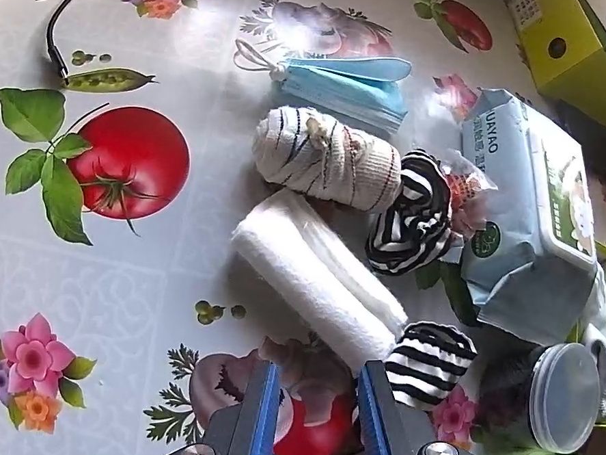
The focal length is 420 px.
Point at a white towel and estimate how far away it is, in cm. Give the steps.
Position in the image: (281, 238)
Endpoints: (254, 208), (390, 351)
Apparent size = √((390 - 254)² + (351 - 208)²) = 197 px
True size ≈ 10.1 cm
Distance from the camera = focal length · true size / apparent size = 420 · 10.1 / 197 = 21.5 cm
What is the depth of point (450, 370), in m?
0.218
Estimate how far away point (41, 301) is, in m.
0.176
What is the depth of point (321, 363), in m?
0.225
